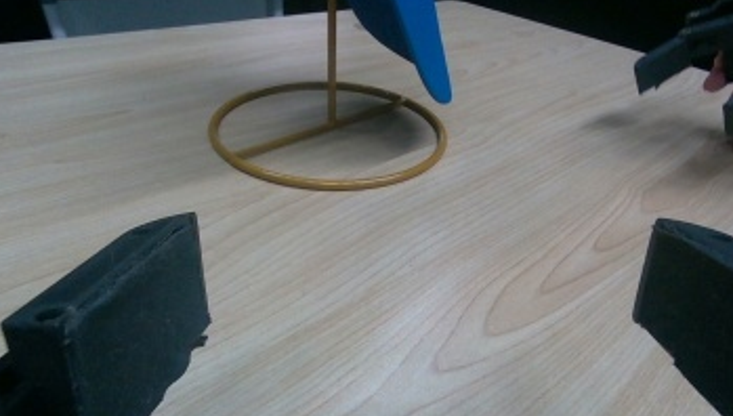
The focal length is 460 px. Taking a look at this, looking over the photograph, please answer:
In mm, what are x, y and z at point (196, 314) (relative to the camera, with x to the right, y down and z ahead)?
(-31, 20, 85)

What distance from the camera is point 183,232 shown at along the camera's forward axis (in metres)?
0.082

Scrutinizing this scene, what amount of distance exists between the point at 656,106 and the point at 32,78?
0.526 m

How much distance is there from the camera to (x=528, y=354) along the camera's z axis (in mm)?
171

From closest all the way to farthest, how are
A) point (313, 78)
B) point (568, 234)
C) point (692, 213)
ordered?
point (568, 234), point (692, 213), point (313, 78)

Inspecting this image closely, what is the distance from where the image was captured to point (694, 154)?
1.076ft

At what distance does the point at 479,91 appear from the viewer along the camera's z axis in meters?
0.407

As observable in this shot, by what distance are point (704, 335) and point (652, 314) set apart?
11 mm

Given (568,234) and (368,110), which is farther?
(368,110)

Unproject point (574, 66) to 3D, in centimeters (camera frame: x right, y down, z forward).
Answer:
(22.8, -15.5, 49.5)

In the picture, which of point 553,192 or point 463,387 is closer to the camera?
point 463,387

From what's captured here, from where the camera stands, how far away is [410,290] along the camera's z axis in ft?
0.640

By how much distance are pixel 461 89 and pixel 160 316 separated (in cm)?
37.4

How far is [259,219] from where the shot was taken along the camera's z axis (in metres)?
0.230

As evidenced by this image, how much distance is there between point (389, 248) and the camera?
0.217 m

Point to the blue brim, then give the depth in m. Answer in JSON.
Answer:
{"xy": [402, 22], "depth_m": 0.242}

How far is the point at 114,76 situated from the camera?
0.375 meters

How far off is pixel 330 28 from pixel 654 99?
1.075ft
